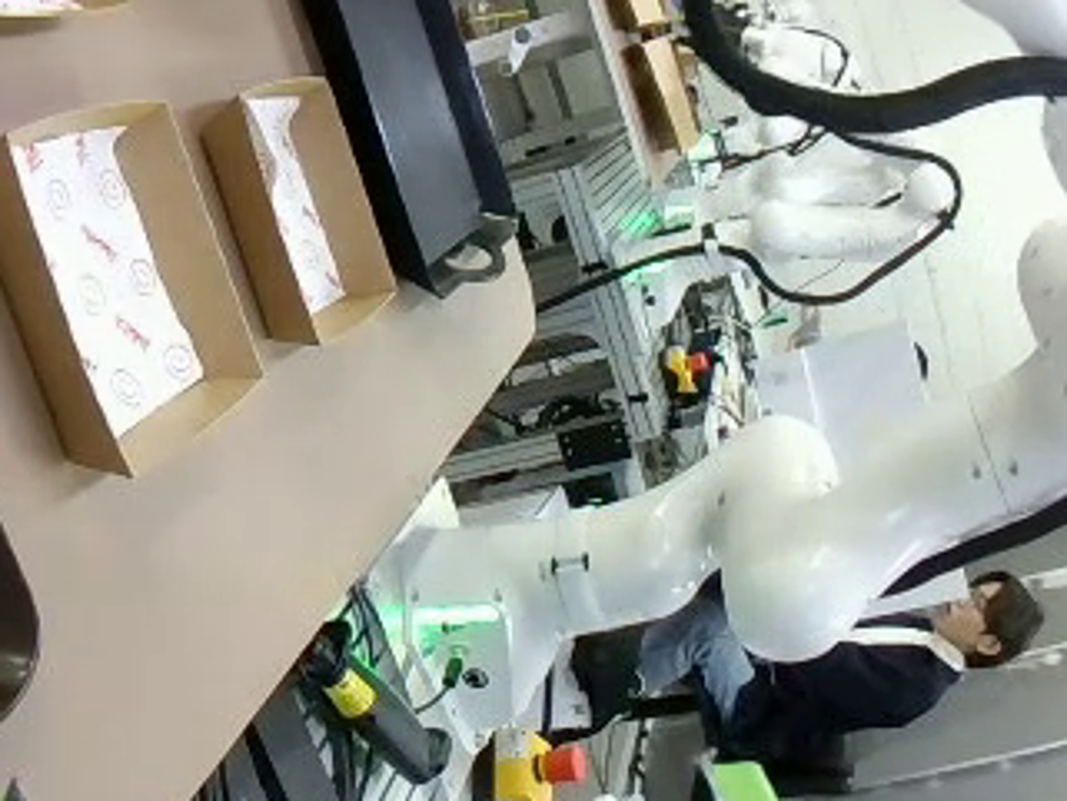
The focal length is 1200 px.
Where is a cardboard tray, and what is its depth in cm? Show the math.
Location: (151, 151)
Edges: (57, 118), (178, 446)
Size in pixels = sqrt((178 - 57)**2 + (446 - 118)**2) = 350 px
True size ~ 15.2 cm
Depth = focal length * true size / size in pixels = 1200 * 15.2 / 350 = 52.1 cm
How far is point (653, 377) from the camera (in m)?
2.592
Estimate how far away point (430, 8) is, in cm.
102.0
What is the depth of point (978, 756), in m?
3.898
